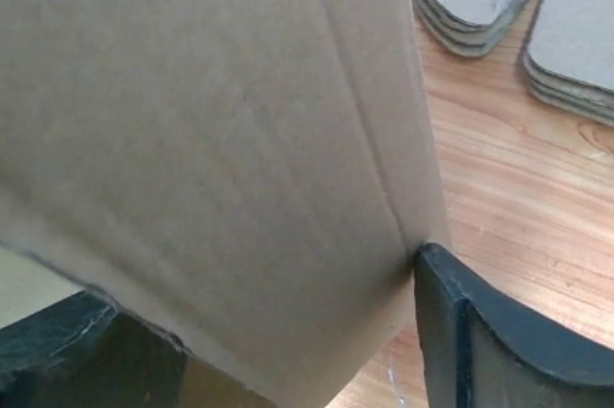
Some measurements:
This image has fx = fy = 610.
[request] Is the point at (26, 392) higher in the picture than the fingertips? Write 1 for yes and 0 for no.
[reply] 0
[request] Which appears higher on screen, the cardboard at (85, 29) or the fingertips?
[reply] the cardboard at (85, 29)
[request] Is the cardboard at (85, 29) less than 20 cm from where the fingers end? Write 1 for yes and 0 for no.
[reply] 1
